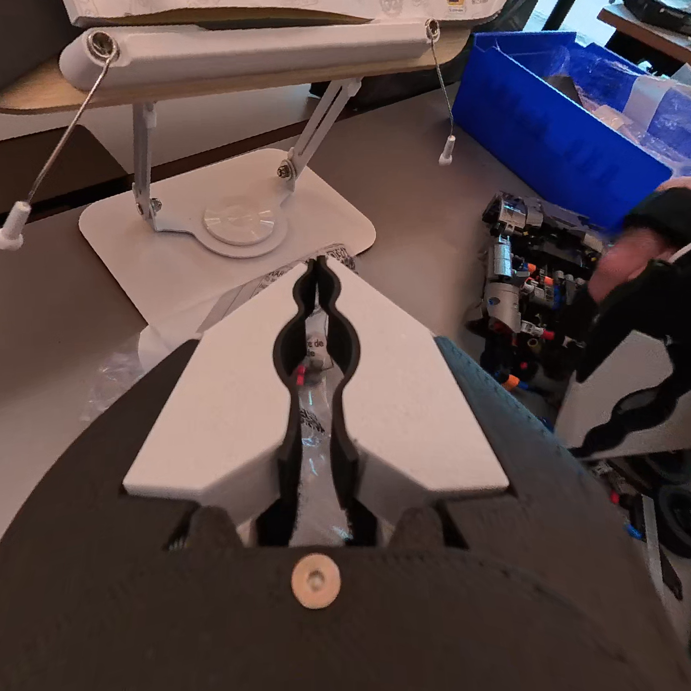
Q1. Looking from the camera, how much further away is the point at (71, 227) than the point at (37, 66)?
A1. 159mm behind.

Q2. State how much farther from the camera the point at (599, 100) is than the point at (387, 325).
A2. Around 450mm deeper.

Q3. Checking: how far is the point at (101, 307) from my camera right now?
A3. Depth: 276mm.

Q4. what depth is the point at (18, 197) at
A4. Close to 304mm.

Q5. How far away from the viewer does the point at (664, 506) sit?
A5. About 292mm.

